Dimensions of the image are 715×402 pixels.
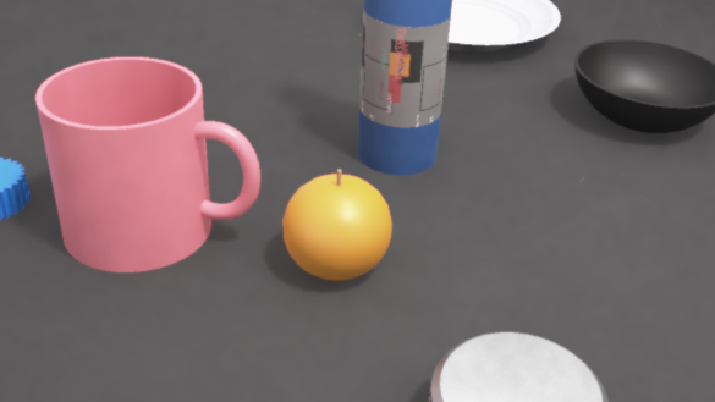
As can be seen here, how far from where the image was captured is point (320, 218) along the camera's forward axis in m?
0.472

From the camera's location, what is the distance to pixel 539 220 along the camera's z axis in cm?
56.7

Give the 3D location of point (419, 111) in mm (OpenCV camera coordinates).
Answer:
(44, -62, 580)

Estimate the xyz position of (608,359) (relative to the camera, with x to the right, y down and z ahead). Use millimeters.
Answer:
(140, 89, 458)

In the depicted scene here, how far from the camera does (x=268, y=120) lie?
66.7 centimetres

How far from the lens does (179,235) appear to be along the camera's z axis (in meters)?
0.508

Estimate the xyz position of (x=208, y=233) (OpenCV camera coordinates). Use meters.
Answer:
(-0.095, 0.021, 0.539)

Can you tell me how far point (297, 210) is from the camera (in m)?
0.481

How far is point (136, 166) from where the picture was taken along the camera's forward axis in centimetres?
46.8

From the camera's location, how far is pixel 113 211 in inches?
18.97

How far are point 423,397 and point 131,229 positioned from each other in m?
0.194

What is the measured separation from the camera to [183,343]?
459 millimetres

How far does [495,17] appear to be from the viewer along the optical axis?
859mm
